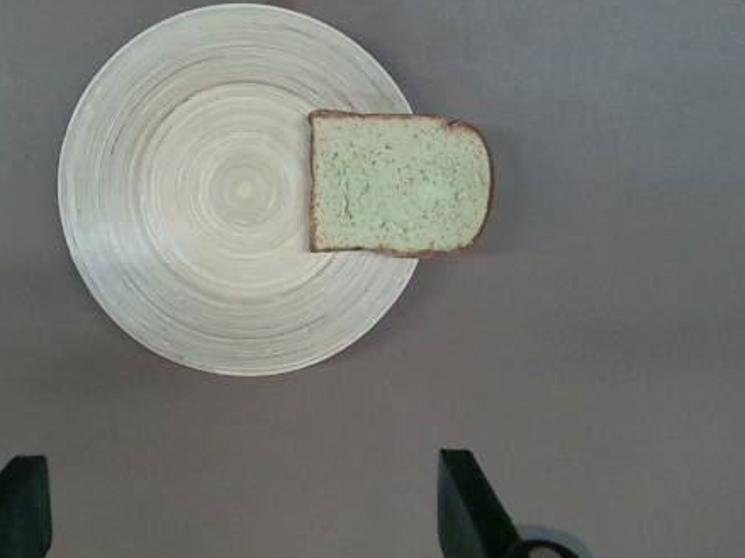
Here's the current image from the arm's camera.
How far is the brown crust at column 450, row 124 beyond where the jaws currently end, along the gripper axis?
Around 13 in to go.
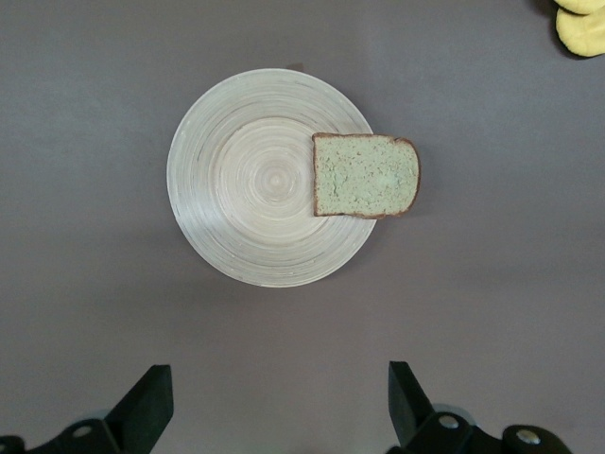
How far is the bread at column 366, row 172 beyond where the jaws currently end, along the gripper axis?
Around 13 in to go.
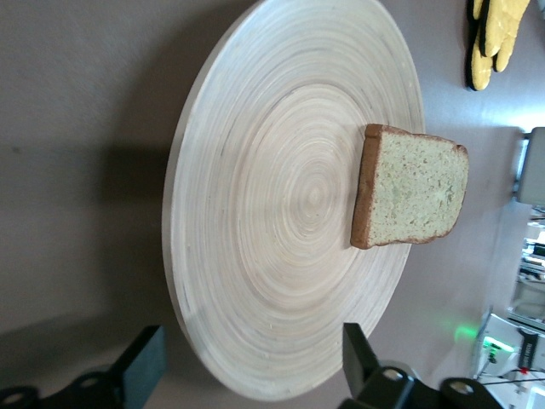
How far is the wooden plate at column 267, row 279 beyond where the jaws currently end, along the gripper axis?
Around 3 in to go.
